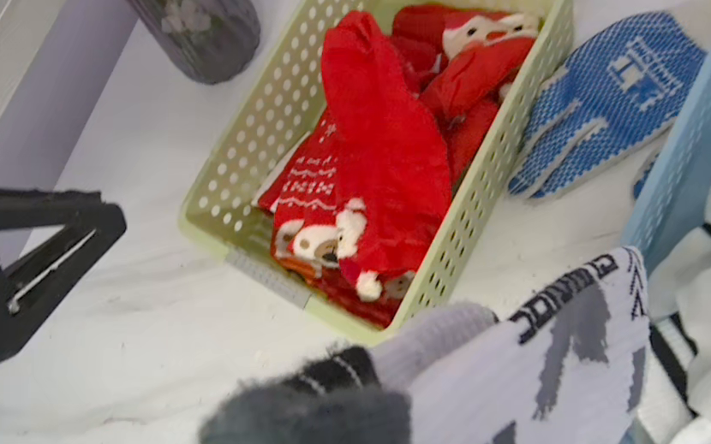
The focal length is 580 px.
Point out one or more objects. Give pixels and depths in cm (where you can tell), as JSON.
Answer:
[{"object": "blue dotted glove", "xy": [606, 102], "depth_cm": 43.2}, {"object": "white sock", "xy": [509, 412]}]

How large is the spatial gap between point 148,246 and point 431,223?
0.306m

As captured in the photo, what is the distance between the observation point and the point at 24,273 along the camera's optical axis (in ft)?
0.929

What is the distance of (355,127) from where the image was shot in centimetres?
44.2

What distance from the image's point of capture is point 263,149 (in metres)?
0.500

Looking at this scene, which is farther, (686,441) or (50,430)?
(50,430)

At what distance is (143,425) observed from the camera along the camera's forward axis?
49.7 cm

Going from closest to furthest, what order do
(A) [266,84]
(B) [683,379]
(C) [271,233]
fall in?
(B) [683,379]
(A) [266,84]
(C) [271,233]

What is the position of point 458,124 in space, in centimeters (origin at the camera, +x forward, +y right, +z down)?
(43.2, 7.7, -6.8)

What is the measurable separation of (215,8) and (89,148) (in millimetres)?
232

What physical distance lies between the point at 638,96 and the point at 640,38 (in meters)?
0.046

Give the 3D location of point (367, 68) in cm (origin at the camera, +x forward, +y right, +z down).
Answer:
(43.3, 0.8, -10.8)

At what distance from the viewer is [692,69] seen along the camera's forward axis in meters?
0.415

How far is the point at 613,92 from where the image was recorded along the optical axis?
43.4cm

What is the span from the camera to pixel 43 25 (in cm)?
52.1

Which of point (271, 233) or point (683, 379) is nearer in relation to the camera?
point (683, 379)

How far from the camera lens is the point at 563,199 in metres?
0.425

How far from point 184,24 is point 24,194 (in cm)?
32.1
